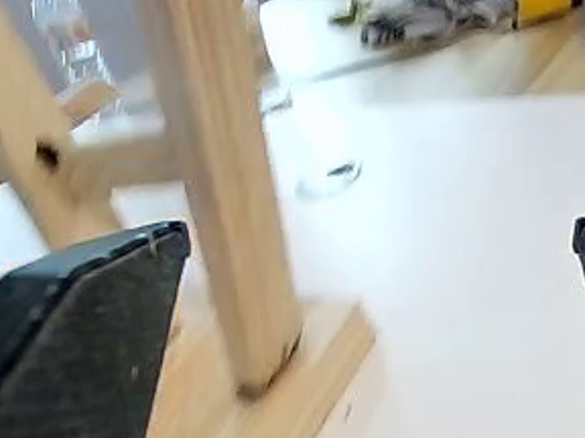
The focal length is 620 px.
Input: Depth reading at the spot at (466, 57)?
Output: The camera is 609 mm from the spot at (466, 57).
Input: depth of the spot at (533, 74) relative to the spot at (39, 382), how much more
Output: Roughly 470 mm.
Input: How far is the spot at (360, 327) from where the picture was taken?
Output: About 303 mm from the camera.
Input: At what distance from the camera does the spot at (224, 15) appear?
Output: About 222 mm.
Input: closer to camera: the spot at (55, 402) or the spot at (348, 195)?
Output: The spot at (55, 402), by the look of it.
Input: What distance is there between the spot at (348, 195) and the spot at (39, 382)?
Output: Around 391 mm.
